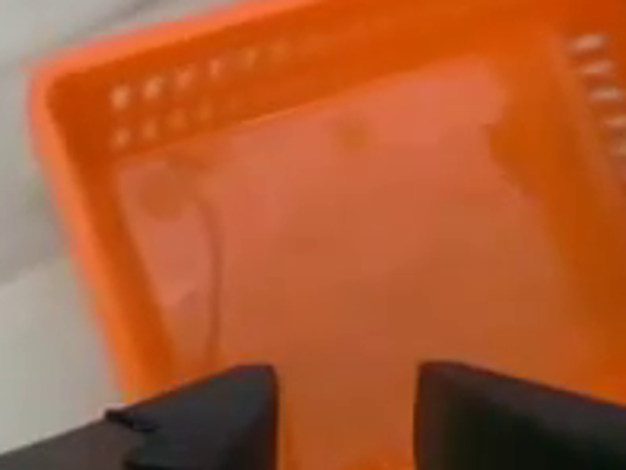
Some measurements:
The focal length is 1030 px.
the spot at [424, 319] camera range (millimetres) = 266
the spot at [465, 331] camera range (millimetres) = 269
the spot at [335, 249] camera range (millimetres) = 263
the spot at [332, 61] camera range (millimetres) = 242
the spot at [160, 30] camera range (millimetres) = 195
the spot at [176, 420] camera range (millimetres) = 87
